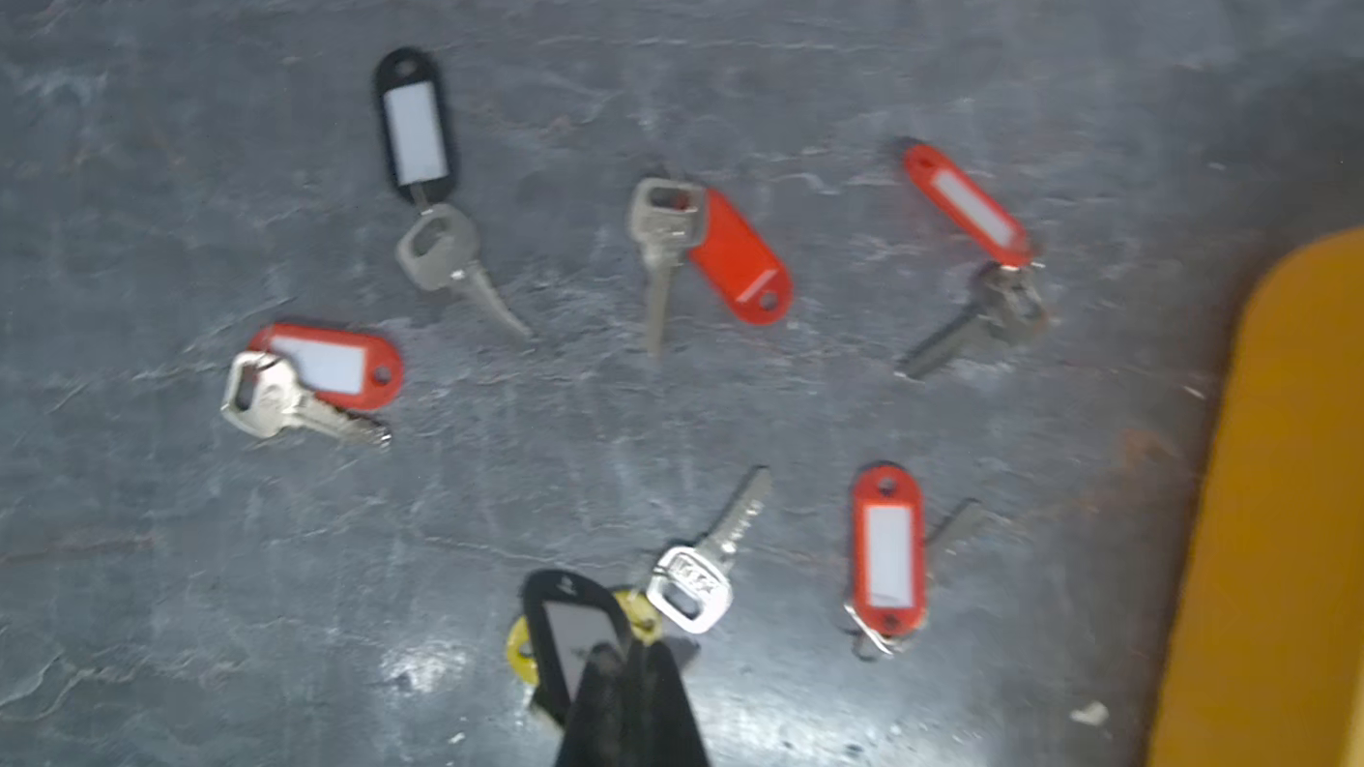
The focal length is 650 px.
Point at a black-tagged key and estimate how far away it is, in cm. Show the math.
Location: (409, 85)
Edge pixels: (401, 48), (430, 204)
Apparent size = sqrt((430 - 401)**2 + (204 - 48)**2) = 159 px
True size ~ 4.9 cm
Depth = focal length * true size / apparent size = 650 * 4.9 / 159 = 20.0 cm
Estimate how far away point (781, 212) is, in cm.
21.4
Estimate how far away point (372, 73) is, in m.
0.21
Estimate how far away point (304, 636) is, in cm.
20.5
